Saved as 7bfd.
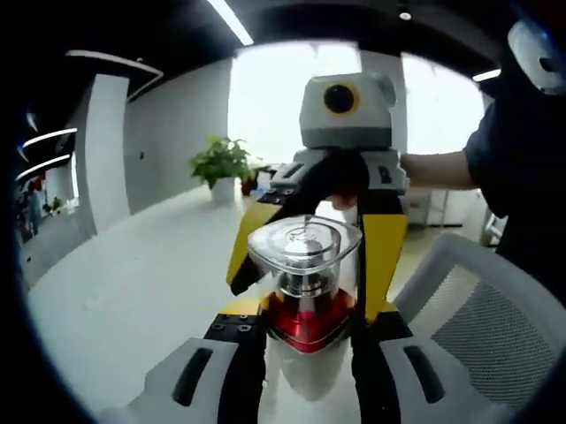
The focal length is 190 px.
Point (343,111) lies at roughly 122 millimeters from the camera.
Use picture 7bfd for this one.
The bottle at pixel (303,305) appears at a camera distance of 70 millimeters.
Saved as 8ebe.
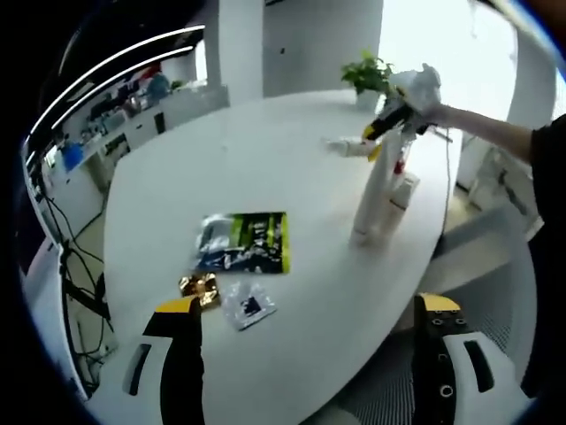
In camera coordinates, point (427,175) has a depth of 447 millimeters.
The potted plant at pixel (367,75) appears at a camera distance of 766 millimeters.
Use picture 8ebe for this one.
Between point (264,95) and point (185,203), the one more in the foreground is point (185,203).
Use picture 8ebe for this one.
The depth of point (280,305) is 223 millimeters.
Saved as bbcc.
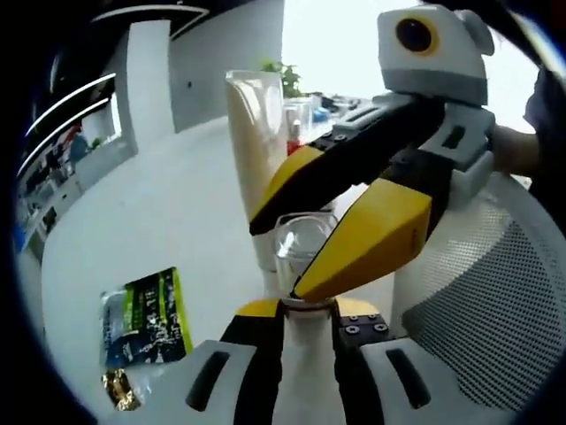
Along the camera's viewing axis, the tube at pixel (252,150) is 91 millimeters out.
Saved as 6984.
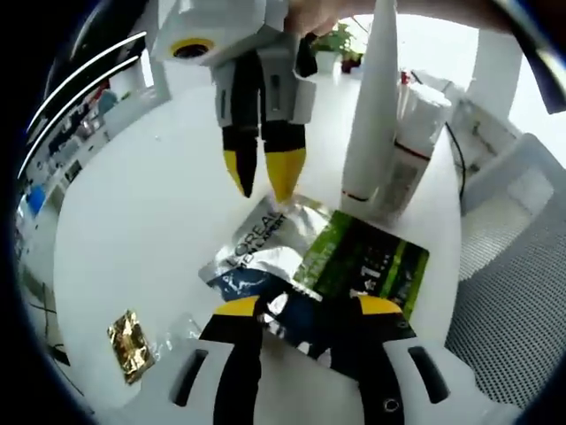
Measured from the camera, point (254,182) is 202 millimeters away.
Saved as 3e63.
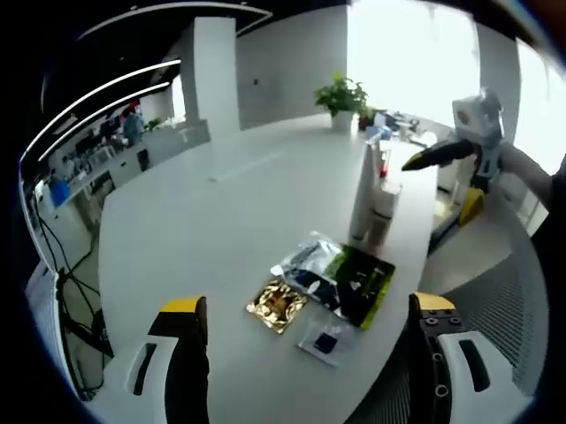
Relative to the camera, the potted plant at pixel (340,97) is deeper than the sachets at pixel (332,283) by 669 millimeters.
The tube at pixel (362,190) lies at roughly 228 millimeters from the camera.
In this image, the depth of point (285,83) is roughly 2267 millimeters.
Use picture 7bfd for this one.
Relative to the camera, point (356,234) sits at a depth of 76 millimeters.
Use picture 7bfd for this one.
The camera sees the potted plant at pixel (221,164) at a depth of 871 millimeters.
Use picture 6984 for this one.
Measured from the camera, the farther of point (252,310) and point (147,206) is point (147,206).
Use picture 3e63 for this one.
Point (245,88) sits 2507 millimeters from the camera.
